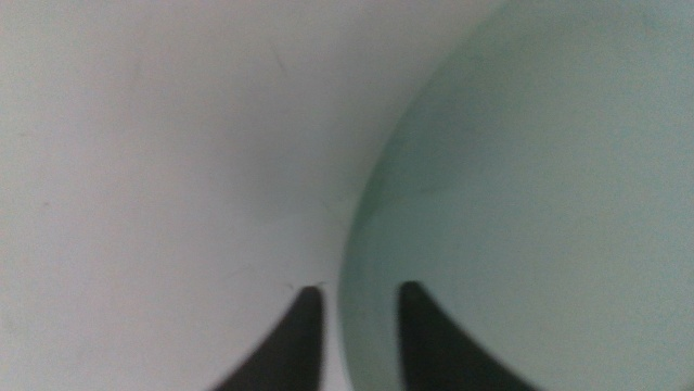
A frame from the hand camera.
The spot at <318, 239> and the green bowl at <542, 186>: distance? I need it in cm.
7.6

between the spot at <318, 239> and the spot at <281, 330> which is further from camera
spot at <318, 239>

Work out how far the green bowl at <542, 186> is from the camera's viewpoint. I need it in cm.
16.2

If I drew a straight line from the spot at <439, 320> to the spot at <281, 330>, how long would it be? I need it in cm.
3.0

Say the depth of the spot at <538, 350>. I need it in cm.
17.3

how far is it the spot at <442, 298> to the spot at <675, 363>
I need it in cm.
10.1

